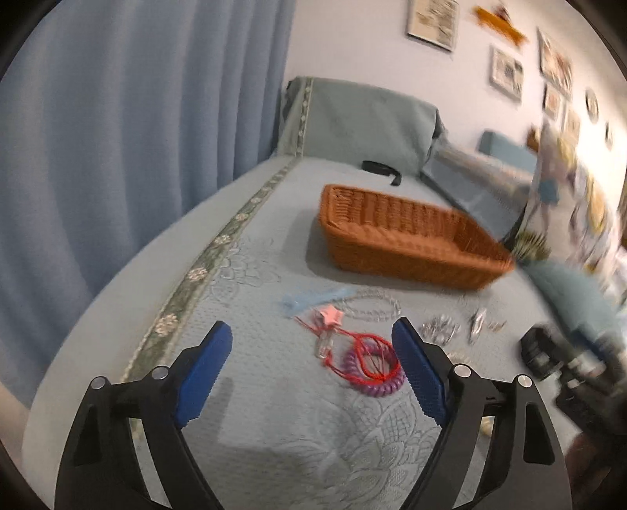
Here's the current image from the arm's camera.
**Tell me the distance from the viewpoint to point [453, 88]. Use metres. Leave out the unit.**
0.99

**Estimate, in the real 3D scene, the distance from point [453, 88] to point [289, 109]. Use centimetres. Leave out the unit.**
100

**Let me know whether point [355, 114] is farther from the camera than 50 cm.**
Yes.

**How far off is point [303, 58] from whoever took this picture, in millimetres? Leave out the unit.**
1004

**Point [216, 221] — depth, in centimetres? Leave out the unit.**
40

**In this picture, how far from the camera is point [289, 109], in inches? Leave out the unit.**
42

